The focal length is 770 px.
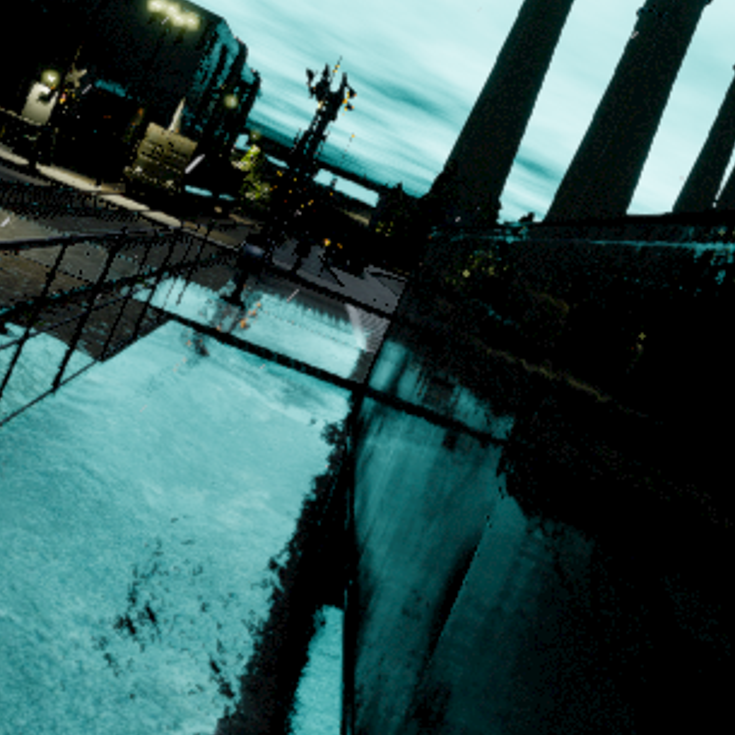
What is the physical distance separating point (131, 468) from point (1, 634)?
3493 mm

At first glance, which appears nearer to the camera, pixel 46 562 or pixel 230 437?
pixel 46 562

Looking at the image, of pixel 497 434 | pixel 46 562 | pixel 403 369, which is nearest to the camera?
pixel 497 434

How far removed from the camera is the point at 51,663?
19.5 feet

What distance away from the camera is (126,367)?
12543 mm

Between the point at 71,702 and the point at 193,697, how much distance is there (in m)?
0.85

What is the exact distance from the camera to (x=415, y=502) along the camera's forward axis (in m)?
4.67

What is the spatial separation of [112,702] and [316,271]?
157 ft

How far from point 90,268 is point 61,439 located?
1039cm

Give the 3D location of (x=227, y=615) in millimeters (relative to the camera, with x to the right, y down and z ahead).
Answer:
(-1153, 2134, 7451)

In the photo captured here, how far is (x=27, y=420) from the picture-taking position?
917 cm

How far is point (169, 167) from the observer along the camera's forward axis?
1688 inches

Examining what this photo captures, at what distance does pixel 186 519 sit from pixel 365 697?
5285mm

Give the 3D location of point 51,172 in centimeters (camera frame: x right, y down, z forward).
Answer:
(-1480, -962, 3933)

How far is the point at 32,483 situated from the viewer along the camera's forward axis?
25.6ft

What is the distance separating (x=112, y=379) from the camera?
38.4 ft

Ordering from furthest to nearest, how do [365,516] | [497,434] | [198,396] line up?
[198,396] > [365,516] > [497,434]

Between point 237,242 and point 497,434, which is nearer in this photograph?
point 497,434

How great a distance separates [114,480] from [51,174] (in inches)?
1307

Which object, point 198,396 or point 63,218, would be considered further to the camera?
point 63,218

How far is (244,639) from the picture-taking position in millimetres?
7177

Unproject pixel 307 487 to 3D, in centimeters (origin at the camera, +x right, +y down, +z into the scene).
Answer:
(-75, 162, 1139)

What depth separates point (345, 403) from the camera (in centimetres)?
1752
